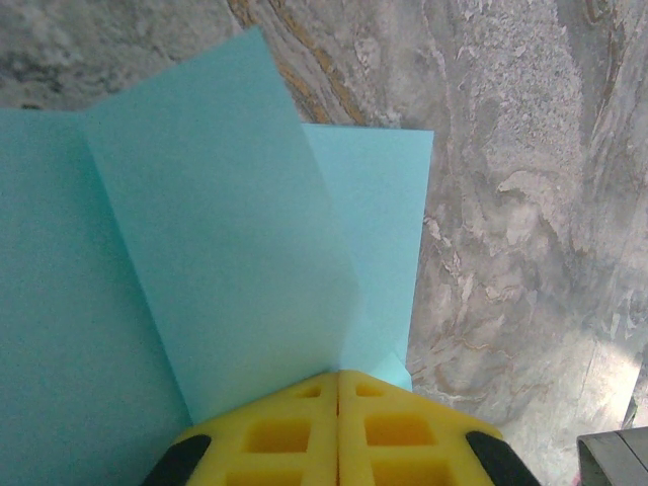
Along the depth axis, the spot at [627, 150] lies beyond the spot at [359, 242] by 12.6 cm.
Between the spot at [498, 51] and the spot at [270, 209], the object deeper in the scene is the spot at [498, 51].
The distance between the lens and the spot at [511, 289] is 15.2 cm.
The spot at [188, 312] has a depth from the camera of 6.2 cm.
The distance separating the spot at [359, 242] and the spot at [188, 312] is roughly 3.9 cm.
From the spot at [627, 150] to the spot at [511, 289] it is 12.9 cm.
